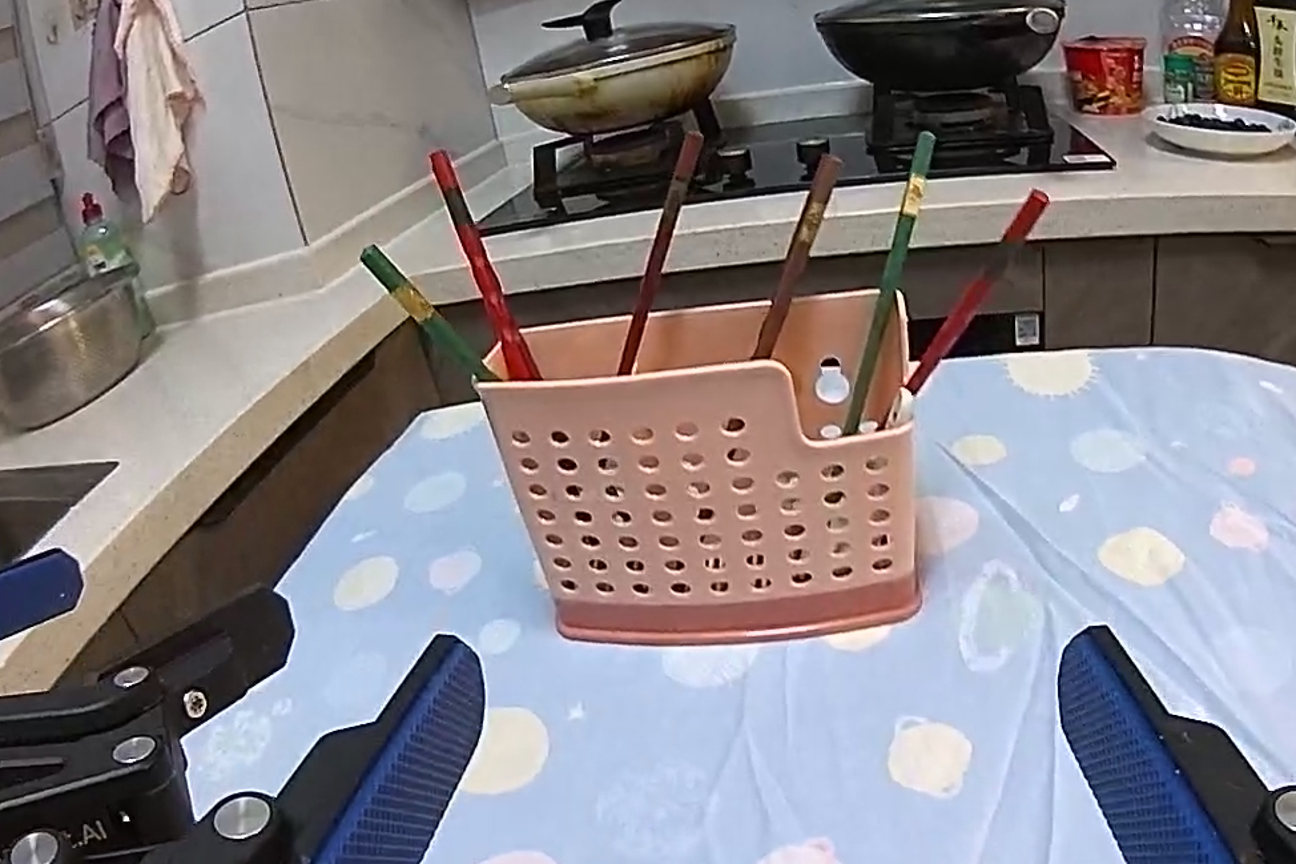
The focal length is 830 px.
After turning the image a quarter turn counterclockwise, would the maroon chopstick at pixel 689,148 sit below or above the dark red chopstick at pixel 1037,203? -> below
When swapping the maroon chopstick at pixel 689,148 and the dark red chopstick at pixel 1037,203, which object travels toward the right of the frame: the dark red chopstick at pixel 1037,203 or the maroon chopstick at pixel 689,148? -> the maroon chopstick
